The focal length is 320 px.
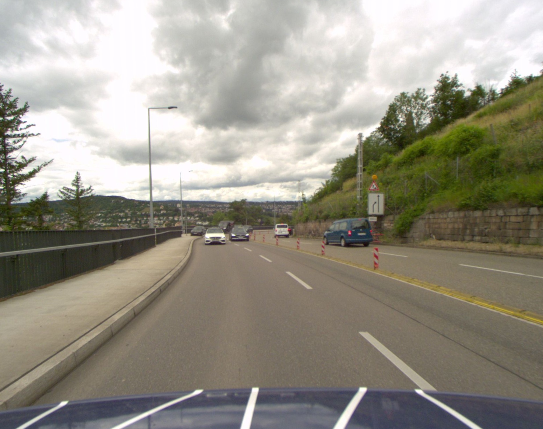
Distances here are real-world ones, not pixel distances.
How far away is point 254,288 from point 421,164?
72.7ft

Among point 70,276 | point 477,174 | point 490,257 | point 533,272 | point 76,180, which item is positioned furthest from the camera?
point 76,180

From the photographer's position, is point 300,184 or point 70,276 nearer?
point 70,276

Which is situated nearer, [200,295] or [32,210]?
[200,295]

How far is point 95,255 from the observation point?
1010cm

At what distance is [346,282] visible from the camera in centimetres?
911

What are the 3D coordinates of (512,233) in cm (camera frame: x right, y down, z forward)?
(969, 80, 1339)

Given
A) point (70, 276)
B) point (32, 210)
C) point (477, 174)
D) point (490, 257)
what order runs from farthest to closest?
point (32, 210) → point (477, 174) → point (490, 257) → point (70, 276)

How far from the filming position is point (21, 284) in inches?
251

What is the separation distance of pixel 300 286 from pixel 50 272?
6.32 metres

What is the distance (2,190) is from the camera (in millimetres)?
16974

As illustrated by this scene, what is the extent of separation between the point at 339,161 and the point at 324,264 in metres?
40.7

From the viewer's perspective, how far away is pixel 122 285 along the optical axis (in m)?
8.12

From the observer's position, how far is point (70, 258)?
8.40 metres

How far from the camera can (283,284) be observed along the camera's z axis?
29.7 feet

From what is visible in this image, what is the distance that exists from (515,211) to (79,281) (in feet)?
52.3

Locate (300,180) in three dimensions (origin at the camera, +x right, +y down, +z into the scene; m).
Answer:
(4.60, -5.62, 54.14)

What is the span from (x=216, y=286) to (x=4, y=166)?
16.1 metres

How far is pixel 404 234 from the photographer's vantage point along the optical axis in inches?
809

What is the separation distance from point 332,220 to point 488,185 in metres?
15.6

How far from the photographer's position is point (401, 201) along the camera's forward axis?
21.6 m

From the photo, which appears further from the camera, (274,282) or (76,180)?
(76,180)

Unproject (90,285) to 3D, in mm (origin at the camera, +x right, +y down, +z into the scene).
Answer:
(-4773, 1866, 8052)
